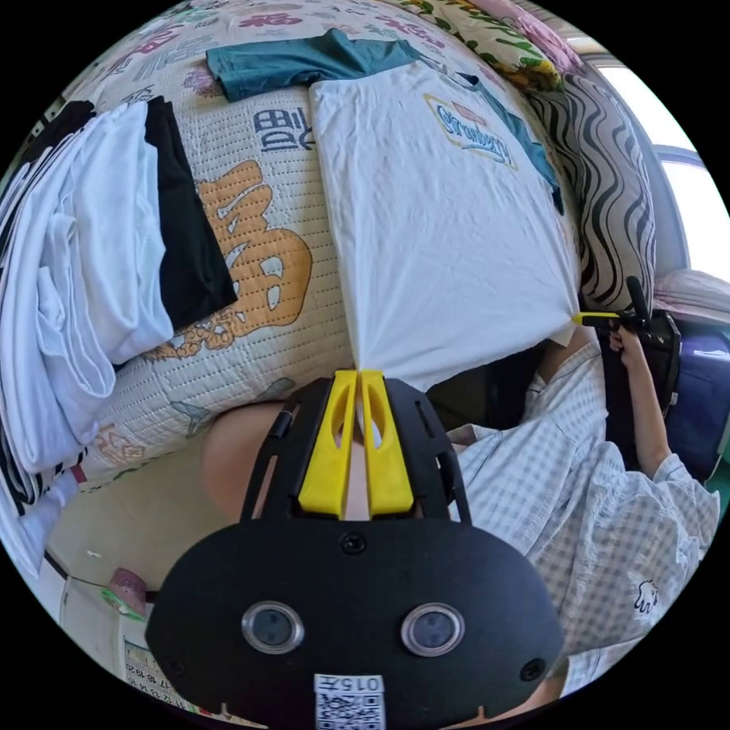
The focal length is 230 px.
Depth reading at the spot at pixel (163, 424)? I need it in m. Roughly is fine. 0.15 metres
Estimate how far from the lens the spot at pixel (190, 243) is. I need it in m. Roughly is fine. 0.12 metres
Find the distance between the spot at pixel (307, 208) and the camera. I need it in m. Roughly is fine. 0.17 metres
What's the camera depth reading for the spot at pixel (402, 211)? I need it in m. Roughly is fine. 0.20 metres
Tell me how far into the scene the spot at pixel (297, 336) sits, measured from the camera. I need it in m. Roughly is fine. 0.19 metres
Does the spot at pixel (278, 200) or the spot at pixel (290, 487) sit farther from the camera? the spot at pixel (278, 200)
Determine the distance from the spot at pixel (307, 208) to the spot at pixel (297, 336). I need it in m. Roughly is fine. 0.12 metres
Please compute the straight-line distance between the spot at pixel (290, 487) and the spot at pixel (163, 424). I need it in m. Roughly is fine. 0.18 metres
